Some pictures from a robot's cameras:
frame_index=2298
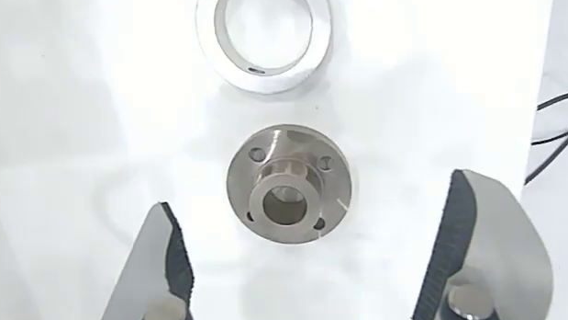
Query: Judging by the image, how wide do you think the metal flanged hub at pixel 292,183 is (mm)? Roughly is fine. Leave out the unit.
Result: 56
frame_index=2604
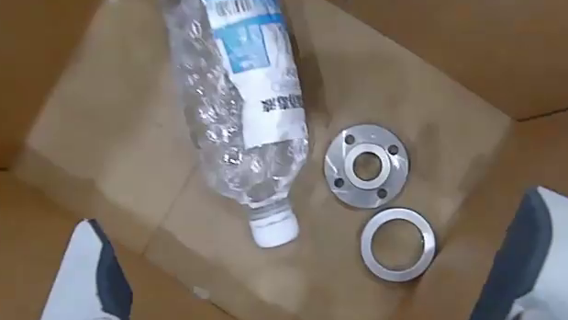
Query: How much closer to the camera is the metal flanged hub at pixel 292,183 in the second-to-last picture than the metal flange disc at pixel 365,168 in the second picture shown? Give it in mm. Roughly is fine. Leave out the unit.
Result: 122
